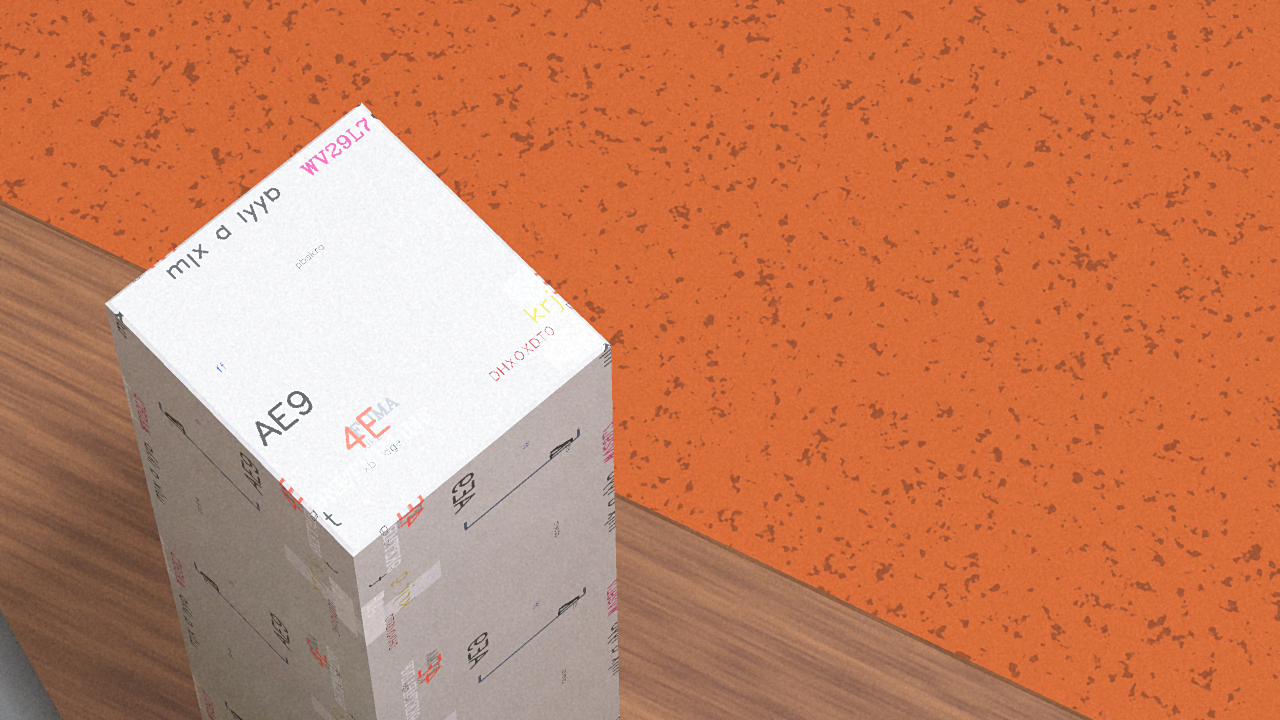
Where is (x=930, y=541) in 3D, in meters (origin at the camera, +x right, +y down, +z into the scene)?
(0.127, 0.079, 2.050)

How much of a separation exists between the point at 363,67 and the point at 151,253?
0.441 feet

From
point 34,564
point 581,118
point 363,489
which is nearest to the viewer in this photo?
point 363,489

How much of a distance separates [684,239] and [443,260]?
1.244 meters

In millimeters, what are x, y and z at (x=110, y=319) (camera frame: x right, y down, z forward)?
(-99, -8, 877)

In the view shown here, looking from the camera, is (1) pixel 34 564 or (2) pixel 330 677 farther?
(1) pixel 34 564

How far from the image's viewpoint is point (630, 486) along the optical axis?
6.766ft

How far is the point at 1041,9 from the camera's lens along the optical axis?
2170 millimetres

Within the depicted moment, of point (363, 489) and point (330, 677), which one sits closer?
point (363, 489)

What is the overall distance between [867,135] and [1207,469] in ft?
0.734

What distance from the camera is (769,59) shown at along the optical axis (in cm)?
215.9

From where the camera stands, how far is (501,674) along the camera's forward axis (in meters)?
0.954

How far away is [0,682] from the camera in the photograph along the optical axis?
949 mm

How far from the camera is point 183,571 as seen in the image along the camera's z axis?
970mm

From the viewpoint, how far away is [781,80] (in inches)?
84.80

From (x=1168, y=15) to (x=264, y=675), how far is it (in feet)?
4.127

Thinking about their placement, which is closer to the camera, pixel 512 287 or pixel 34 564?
pixel 512 287

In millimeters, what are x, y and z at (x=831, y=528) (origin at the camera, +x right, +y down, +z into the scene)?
(84, 74, 2053)

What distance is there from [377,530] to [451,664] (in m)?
0.083

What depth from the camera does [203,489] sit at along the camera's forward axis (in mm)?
908

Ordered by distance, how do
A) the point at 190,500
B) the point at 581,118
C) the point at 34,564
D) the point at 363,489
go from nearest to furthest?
1. the point at 363,489
2. the point at 190,500
3. the point at 34,564
4. the point at 581,118

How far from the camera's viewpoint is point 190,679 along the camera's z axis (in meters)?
1.067

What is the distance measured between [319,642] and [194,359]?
76mm
